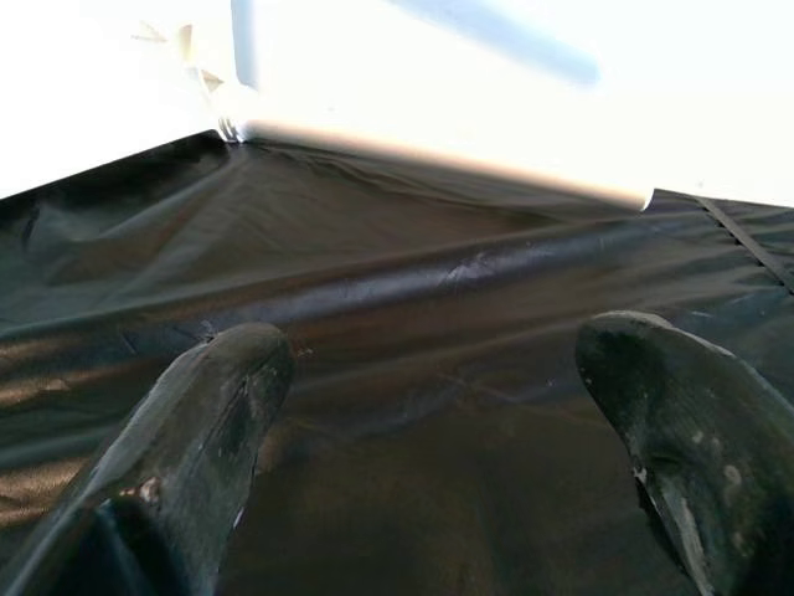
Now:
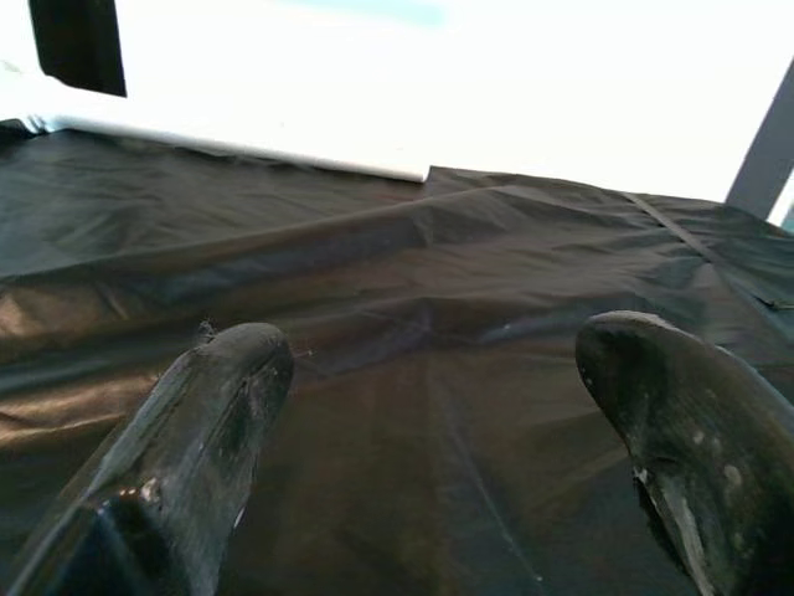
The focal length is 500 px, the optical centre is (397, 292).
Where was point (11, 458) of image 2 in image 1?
hidden
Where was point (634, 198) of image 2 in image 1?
[710, 205]
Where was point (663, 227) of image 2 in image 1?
[739, 245]
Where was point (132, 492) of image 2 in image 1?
on the gripper
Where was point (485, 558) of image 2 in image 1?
out of view
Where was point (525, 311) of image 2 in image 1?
hidden
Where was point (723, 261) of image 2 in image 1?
out of view
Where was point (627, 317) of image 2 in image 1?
on the gripper
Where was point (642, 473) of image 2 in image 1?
on the gripper
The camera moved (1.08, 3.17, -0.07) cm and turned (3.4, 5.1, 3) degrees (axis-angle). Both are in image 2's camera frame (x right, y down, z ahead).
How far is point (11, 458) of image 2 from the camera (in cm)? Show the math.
Same point in image 1: hidden, so can't triangulate
Depth ≈ 15.5 cm
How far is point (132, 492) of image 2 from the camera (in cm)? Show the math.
Same point in image 1: it moves with the camera, so can't triangulate
Depth ≈ 5.6 cm
